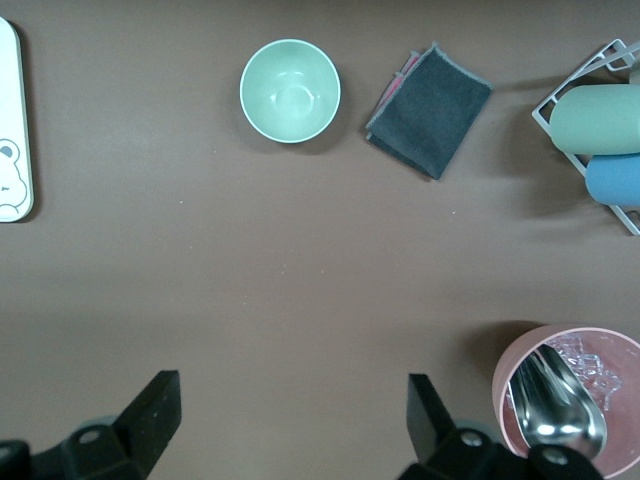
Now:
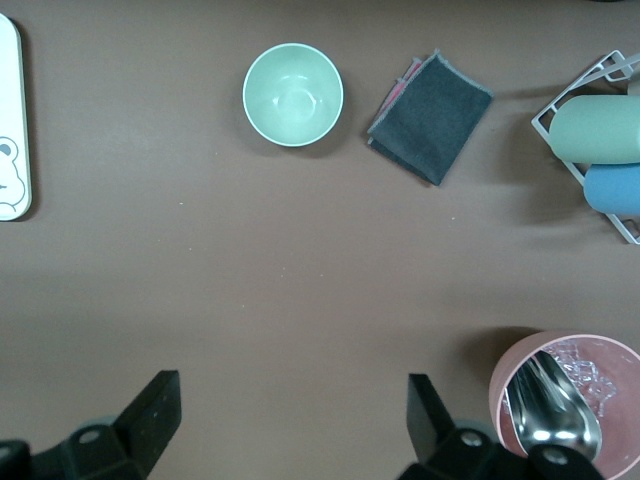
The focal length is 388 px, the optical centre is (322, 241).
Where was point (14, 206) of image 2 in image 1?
[17, 207]
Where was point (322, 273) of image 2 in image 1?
[323, 269]
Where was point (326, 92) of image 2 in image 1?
[323, 88]
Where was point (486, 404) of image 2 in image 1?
[489, 400]
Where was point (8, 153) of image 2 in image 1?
[10, 155]
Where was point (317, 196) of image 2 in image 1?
[316, 192]
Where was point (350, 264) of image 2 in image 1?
[351, 260]
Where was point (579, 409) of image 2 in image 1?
[584, 403]
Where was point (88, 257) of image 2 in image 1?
[90, 257]
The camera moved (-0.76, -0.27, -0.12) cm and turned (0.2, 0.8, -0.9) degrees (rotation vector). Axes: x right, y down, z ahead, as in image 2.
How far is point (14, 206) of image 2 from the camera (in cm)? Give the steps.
Match in image 1: (17, 207)
Lens distortion: small
Without the rotation = (17, 207) rotated by (-0.2, -0.8, 0.9) degrees = (9, 203)
Parallax in x = 9 - 14 = -5 px, too small to triangulate
Depth ≈ 52.4 cm
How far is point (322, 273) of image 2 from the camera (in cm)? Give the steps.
Match in image 1: (323, 269)
Lens distortion: small
Without the rotation = (323, 269) rotated by (-0.2, -0.8, 0.9) degrees = (317, 270)
Parallax in x = 317 - 322 = -5 px, too small to triangulate
Depth ≈ 54.0 cm
